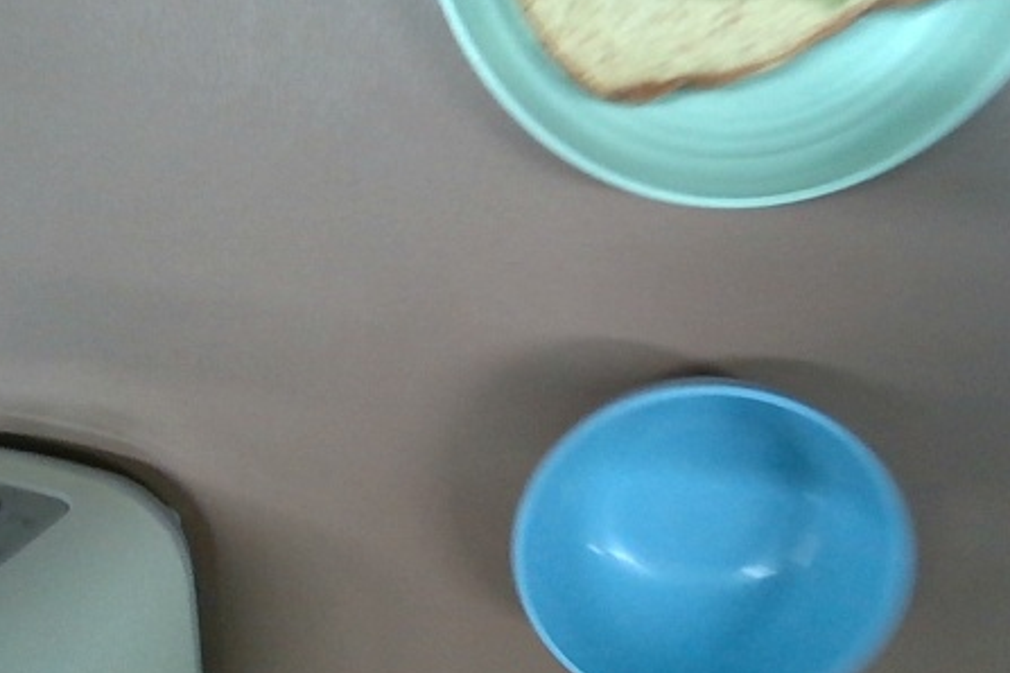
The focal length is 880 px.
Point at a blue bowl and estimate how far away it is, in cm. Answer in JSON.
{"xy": [715, 540], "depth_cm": 35.3}
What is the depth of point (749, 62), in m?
0.270
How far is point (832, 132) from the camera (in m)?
0.285
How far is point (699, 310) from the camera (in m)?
0.325
